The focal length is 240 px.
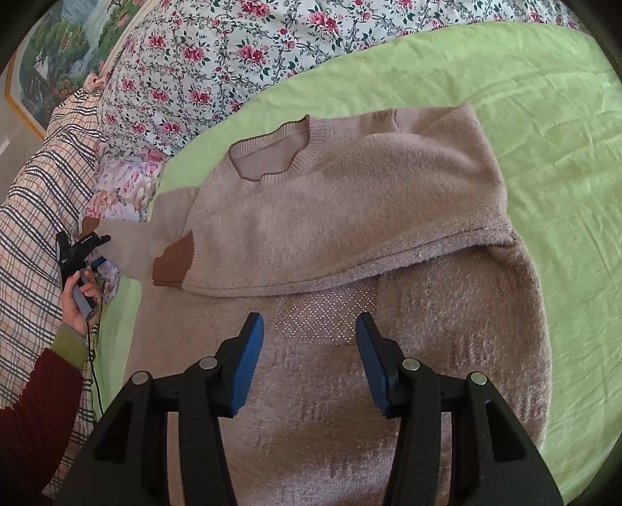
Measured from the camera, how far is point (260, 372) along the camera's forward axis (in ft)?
0.538

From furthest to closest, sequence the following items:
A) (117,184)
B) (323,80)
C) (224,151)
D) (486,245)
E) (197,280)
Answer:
1. (117,184)
2. (224,151)
3. (323,80)
4. (197,280)
5. (486,245)

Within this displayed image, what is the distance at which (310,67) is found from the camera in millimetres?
317

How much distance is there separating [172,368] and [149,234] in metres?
0.238

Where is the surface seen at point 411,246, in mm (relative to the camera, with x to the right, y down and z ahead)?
(59, -7, 131)

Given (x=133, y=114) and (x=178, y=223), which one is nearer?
(x=178, y=223)

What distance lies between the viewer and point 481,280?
10.7 centimetres

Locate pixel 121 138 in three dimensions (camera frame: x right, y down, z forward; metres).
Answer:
(-0.519, -0.331, 0.447)

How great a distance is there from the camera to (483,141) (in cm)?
13.8

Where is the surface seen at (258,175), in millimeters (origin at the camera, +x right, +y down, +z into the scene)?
(-66, -107, 293)

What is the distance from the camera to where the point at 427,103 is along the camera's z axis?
20.1cm

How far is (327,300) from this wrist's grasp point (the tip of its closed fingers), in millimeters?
39

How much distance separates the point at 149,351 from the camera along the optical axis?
0.766ft

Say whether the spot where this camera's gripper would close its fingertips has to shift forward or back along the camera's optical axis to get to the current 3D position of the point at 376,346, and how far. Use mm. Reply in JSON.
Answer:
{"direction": "back", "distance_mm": 41}

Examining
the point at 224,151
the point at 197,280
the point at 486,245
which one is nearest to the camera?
the point at 486,245

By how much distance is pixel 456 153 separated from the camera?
15.1cm

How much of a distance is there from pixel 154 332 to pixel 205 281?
0.115 meters

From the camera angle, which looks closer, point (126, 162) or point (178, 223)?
point (178, 223)

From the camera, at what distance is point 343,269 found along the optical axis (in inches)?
6.22

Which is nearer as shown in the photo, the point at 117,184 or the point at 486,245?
the point at 486,245

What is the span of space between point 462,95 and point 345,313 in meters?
0.254

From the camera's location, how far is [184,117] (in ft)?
1.344

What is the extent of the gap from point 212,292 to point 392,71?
34.8 centimetres

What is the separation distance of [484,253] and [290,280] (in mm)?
136

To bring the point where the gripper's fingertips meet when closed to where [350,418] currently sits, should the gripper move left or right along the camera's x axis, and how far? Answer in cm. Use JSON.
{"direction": "right", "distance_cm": 2.3}

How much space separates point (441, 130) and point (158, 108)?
0.551 metres

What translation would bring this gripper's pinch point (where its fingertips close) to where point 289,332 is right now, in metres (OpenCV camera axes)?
(-0.015, 0.017, 0.038)
